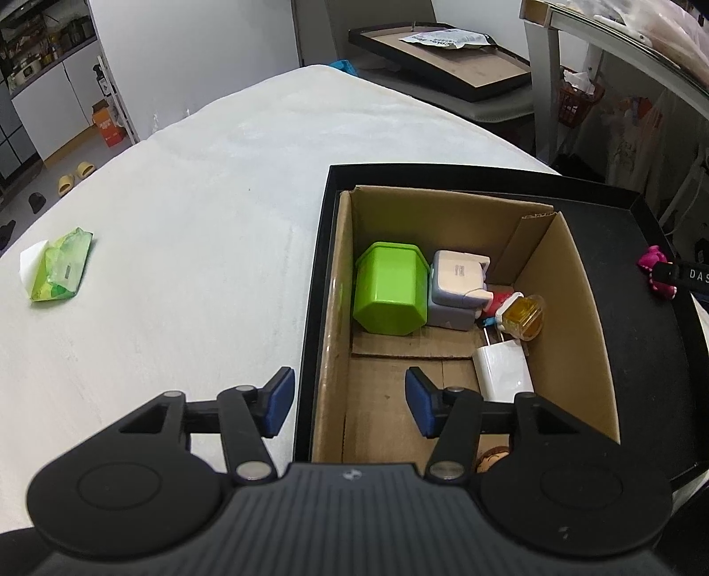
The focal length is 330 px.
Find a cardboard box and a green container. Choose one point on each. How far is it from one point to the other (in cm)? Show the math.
Cardboard box: pixel (363, 417), depth ≈ 21.7 cm
Green container: pixel (392, 273), depth ≈ 21.8 cm
Gap across the image ≈ 10.1 cm
Depth gap = 21.8 − 21.7 = 0.1 cm
Straight-line distance = √(gap across the image² + depth gap²) = √(10.1² + 0.1²) = 10.1 cm
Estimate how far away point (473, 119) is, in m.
0.486
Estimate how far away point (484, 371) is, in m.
0.210
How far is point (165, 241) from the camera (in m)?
0.332
